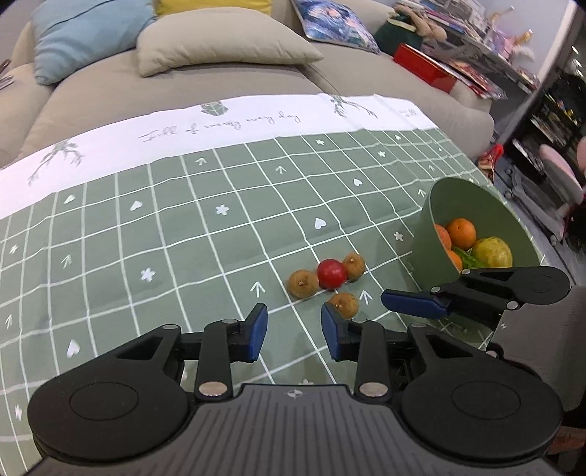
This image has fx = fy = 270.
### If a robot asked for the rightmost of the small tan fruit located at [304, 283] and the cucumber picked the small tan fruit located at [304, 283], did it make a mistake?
yes

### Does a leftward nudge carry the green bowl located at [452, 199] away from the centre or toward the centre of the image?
toward the centre

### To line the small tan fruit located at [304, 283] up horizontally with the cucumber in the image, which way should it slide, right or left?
right

